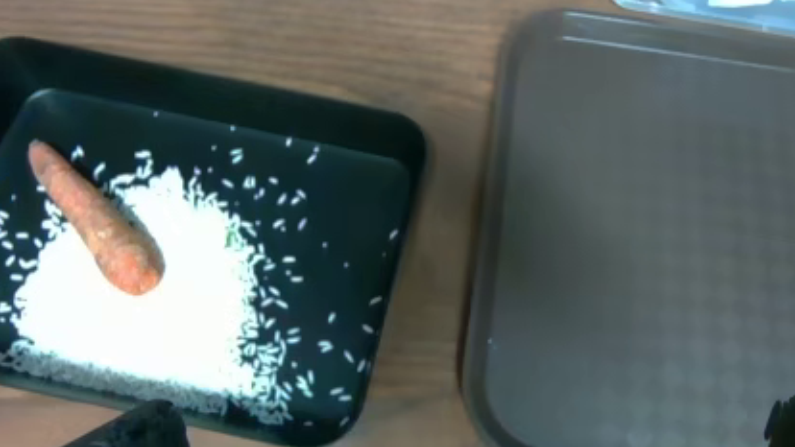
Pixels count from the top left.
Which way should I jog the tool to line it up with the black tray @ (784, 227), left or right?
right
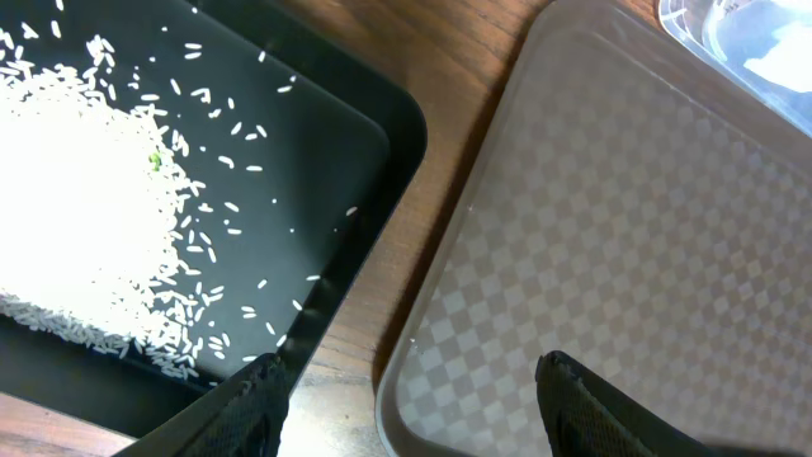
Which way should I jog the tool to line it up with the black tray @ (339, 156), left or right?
left
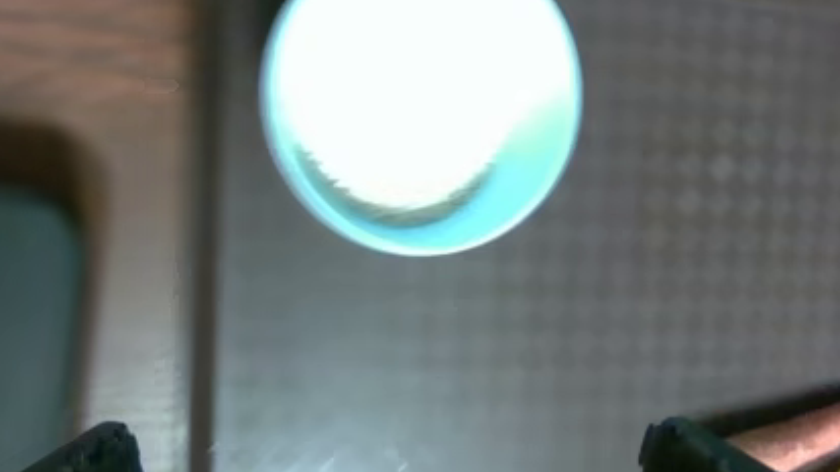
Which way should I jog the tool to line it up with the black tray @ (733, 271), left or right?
right
